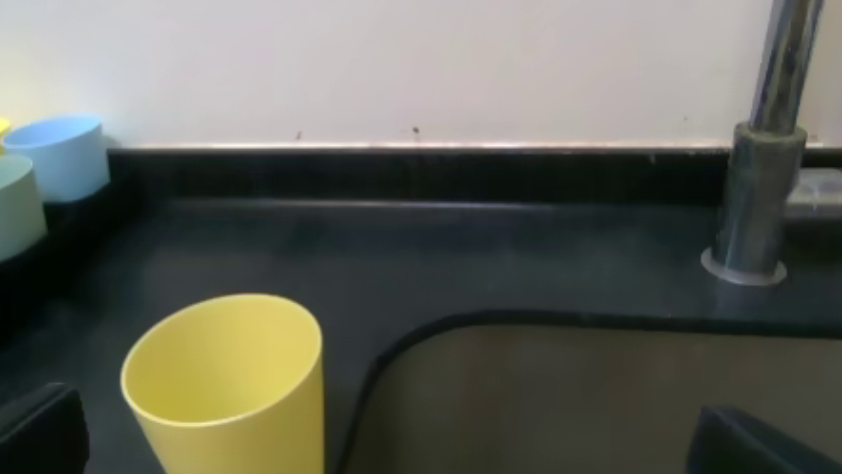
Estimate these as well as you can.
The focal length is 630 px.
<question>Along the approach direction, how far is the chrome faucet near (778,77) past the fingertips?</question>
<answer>26.9 centimetres.</answer>
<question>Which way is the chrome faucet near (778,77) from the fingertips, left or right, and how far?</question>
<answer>20.8 centimetres to the right.</answer>
